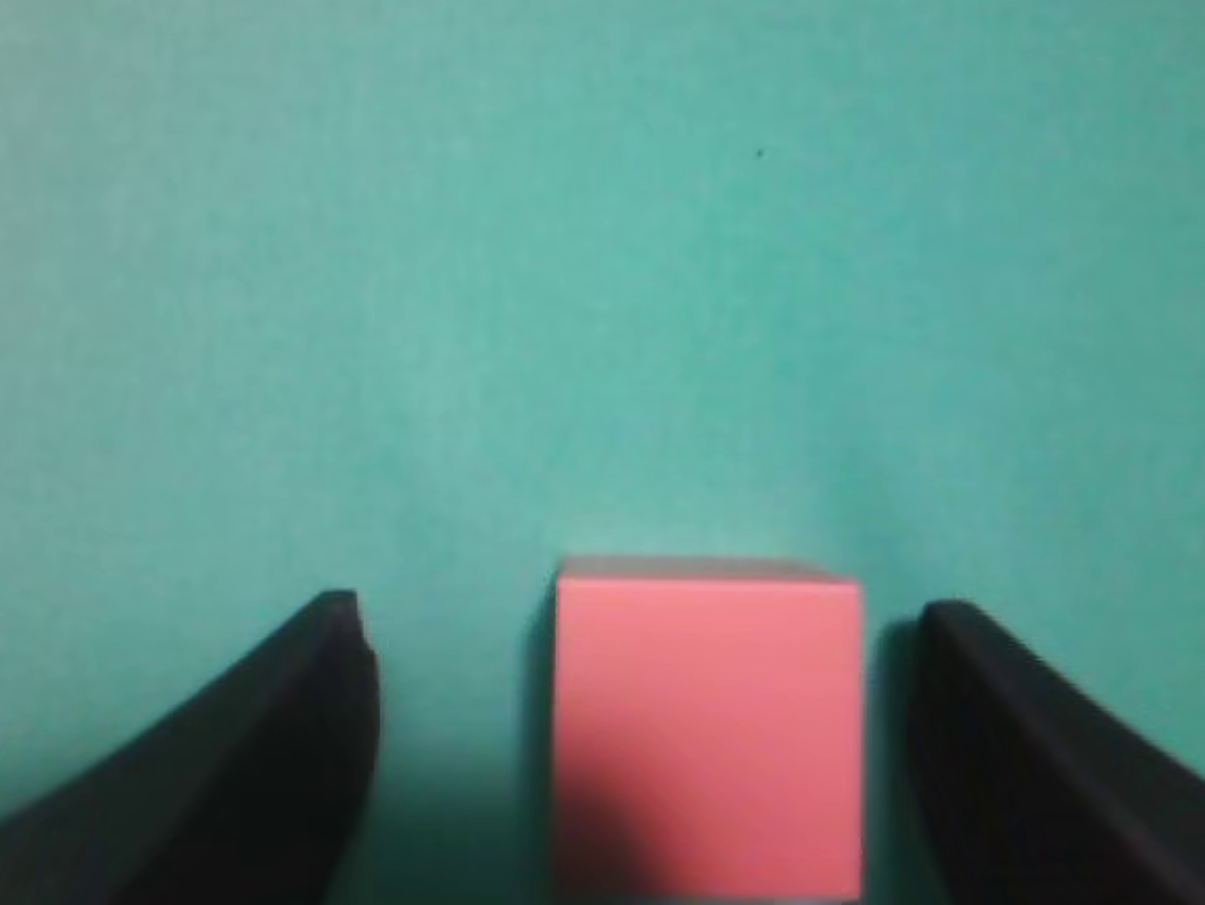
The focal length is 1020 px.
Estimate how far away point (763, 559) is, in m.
0.129
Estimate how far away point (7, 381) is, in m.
0.128
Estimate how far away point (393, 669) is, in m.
0.127
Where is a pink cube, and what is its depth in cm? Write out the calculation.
Location: (709, 676)
Endpoints: (554, 729), (861, 729)
Size in pixels = 861 - 554 = 307 px
Physical size ~ 3.0 cm
Distance = focal length * physical size / size in pixels = 1020 * 3.0 / 307 = 10.0 cm
